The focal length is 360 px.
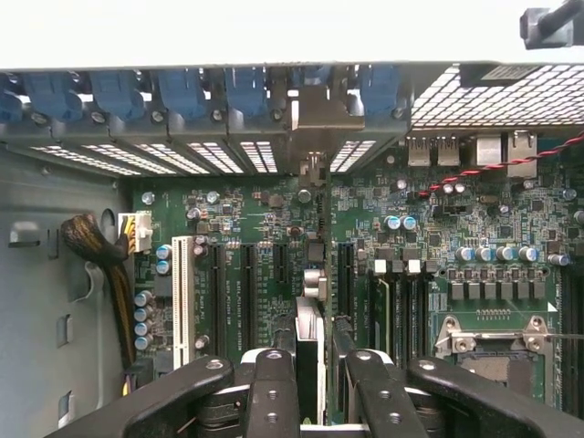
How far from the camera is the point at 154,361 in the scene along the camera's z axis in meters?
0.228

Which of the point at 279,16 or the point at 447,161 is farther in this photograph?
the point at 447,161

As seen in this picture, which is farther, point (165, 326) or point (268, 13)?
point (165, 326)

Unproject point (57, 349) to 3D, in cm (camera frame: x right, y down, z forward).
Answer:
(-11.1, 5.9, 16.8)

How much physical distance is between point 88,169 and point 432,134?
189 mm

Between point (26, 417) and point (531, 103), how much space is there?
256 mm

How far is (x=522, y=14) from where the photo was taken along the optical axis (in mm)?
81

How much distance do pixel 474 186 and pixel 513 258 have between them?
2.08 inches

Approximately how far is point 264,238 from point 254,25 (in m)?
0.160

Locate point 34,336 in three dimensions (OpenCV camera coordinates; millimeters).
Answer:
(-111, 49, 153)

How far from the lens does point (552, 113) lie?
17.3cm

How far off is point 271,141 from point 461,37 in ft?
0.237

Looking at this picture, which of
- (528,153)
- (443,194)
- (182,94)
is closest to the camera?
(182,94)

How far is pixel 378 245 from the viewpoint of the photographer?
0.230m

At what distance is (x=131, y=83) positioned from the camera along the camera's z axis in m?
0.111

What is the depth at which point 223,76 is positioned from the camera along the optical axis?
11.3 cm

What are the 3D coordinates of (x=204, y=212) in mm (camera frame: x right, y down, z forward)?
(-55, -7, 231)

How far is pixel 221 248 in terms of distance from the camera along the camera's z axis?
0.223 metres

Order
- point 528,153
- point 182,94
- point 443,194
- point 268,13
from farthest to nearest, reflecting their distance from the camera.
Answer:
point 443,194
point 528,153
point 182,94
point 268,13

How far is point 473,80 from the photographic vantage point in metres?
0.101

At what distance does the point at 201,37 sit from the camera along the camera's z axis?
8.0 cm

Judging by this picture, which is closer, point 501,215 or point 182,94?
point 182,94

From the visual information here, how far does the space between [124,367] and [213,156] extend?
6.08 inches
